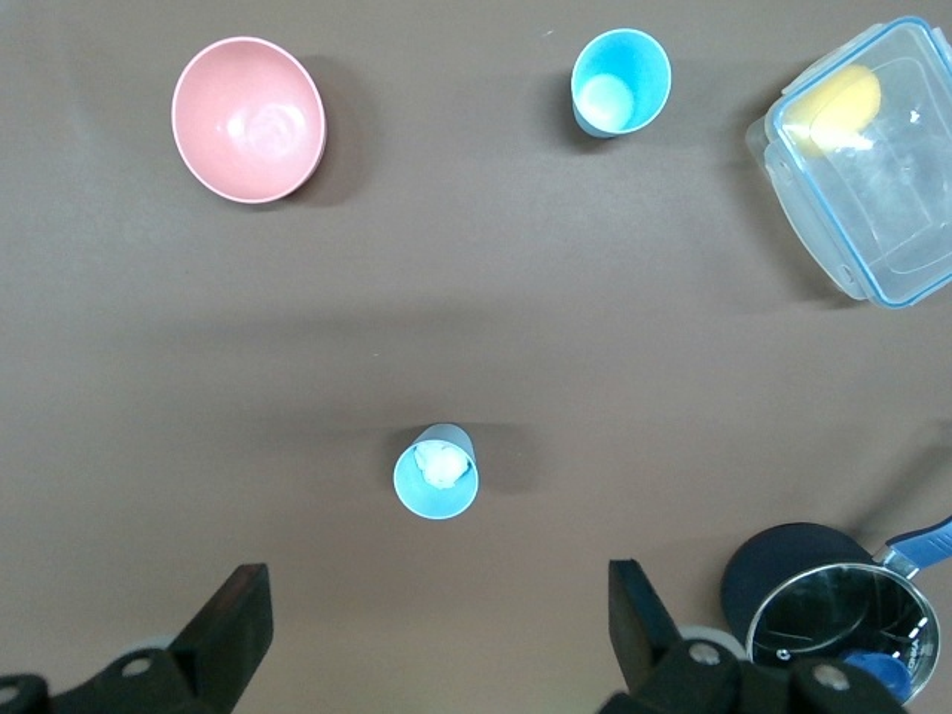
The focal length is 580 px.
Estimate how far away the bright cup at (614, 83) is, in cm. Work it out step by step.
Physical size: about 8.1 cm
Edge pixels: (571, 83), (670, 83)
Size in the image = 670 - 571 = 99 px
Depth = focal length * physical size / size in the image = 580 * 8.1 / 99 = 47.5 cm
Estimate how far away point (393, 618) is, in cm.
64.1
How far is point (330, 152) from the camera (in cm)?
54.2
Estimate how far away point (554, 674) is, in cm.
64.3
